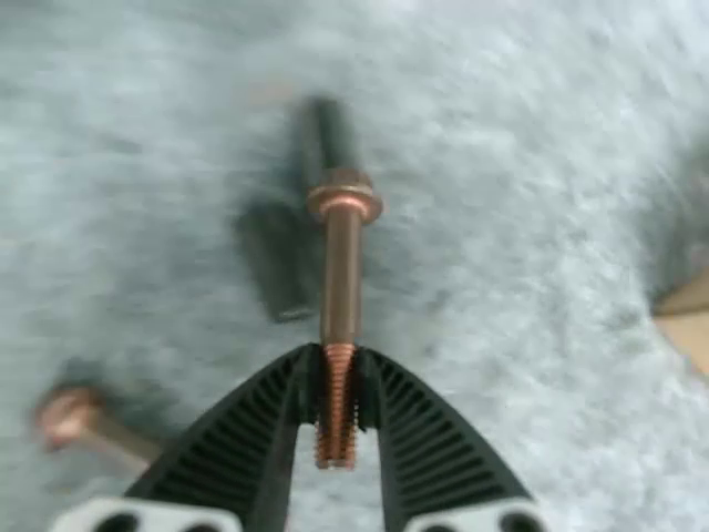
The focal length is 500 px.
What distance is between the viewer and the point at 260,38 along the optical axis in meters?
0.168

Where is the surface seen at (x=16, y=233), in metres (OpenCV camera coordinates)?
(-0.107, -0.010, 0.153)

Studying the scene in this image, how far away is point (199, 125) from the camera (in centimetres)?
16.2

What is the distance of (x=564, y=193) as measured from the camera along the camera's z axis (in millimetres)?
167

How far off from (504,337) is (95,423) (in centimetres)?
12.2

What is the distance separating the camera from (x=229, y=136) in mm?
162

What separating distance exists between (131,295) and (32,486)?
0.059m

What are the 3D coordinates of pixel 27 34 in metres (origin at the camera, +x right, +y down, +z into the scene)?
(-0.112, -0.076, 0.163)

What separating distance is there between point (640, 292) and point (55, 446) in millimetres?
182

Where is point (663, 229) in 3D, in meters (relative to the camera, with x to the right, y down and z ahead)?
(0.098, -0.012, 0.167)

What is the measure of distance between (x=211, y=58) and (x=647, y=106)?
150 mm

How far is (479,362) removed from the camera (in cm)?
15.5

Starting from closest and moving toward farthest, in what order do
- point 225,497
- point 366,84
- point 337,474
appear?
point 225,497
point 337,474
point 366,84

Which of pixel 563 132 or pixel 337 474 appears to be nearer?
pixel 337 474

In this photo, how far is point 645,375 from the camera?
158 millimetres

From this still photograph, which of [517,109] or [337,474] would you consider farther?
[517,109]

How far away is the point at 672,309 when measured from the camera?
6.09 inches

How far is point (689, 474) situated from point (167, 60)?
21.1 cm

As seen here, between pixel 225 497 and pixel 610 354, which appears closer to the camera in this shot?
pixel 225 497

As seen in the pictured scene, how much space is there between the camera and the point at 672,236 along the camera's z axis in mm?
167

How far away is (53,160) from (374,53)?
0.358 ft

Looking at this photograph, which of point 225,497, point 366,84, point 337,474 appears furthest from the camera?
point 366,84

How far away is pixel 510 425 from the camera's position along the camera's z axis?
0.152 metres
